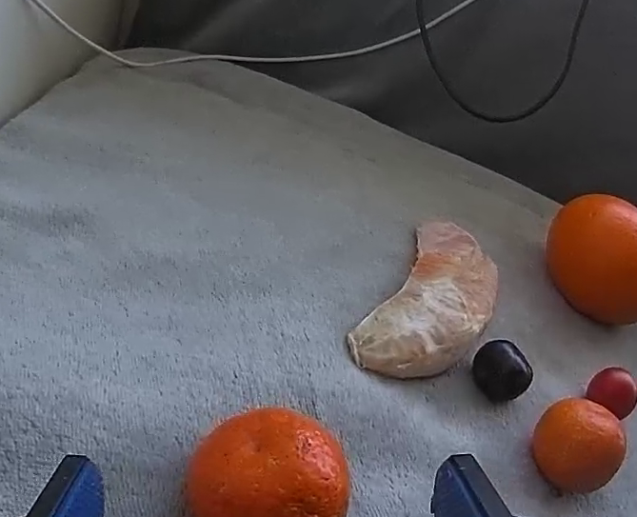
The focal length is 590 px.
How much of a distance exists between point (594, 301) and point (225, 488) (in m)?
0.221

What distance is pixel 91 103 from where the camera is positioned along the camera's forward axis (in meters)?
0.272

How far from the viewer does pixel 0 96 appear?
0.230 m

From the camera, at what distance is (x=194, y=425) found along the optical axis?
158mm

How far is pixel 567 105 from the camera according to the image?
0.371m

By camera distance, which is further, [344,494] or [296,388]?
[296,388]

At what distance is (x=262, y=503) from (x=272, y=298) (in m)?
0.101

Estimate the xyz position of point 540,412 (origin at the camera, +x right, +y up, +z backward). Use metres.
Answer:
(0.092, -0.061, -0.221)

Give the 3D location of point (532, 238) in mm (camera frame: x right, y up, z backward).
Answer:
(126, 13, -329)

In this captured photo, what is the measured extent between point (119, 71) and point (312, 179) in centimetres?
13.0

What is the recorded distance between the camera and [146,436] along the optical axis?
149 millimetres

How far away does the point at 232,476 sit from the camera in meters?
0.124

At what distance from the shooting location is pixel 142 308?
187 mm

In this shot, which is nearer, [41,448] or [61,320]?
[41,448]

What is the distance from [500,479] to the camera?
0.609ft

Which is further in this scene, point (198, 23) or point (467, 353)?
point (198, 23)

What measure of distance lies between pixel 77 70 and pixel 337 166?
15.9cm

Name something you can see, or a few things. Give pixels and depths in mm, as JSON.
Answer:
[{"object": "smaller mandarin", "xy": [579, 445], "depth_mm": 184}, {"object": "peeled citrus segment", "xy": [427, 318], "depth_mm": 212}, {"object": "cherry tomato", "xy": [612, 392], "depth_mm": 223}, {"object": "dark plum", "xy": [503, 370], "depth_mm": 212}, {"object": "big orange", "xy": [607, 259], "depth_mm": 261}]
